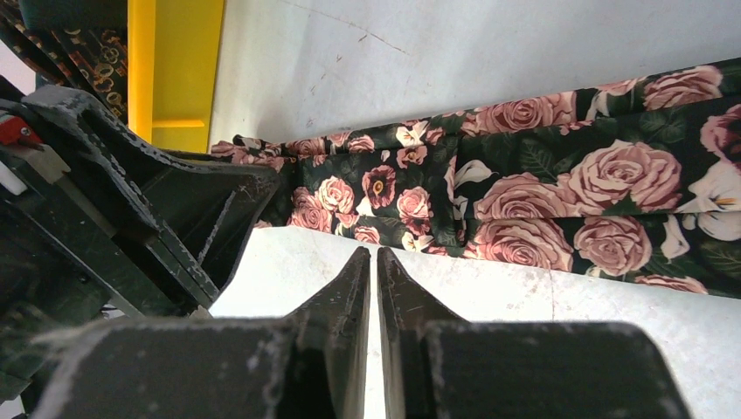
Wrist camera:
the yellow tray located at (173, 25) L/R of the jaws: left
the yellow tray along-axis offset from the gripper tips: 6in
